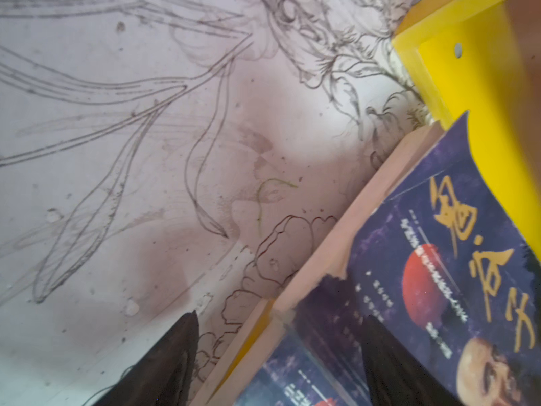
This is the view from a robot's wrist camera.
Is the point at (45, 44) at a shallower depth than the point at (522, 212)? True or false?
true
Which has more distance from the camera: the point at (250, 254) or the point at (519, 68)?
point at (519, 68)
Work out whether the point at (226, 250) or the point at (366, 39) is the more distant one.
point at (366, 39)
